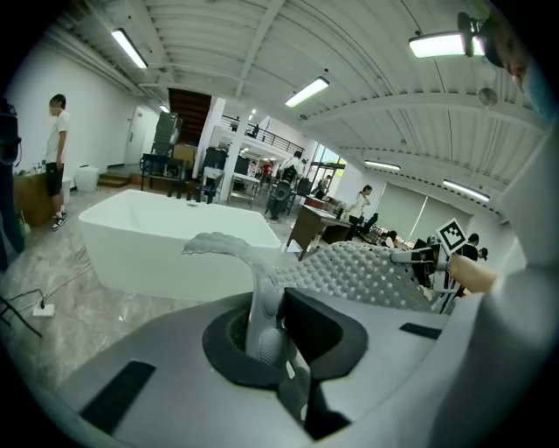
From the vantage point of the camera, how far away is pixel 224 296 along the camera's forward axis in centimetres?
93.5

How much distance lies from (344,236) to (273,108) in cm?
366.0

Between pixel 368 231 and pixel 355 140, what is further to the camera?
pixel 368 231

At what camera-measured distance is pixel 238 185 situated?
384.8 centimetres

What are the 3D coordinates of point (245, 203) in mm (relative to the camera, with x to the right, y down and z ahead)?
(-1021, -576, 3798)

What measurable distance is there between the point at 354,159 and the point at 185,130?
6.23m

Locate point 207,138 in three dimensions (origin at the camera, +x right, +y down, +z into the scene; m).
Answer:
(-2.119, -2.448, 3.158)

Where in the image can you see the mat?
(367, 271)

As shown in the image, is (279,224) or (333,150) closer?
(279,224)

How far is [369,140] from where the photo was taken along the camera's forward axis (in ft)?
9.08

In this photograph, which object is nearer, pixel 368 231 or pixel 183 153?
pixel 183 153

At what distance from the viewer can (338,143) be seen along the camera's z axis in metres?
3.91

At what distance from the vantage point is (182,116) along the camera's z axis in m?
2.83

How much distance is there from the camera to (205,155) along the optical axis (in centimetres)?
298.9

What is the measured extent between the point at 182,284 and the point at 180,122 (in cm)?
413.0

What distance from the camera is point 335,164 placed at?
540.6 centimetres

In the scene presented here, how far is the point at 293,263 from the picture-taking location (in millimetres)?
1788

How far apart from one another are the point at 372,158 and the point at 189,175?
5514 millimetres
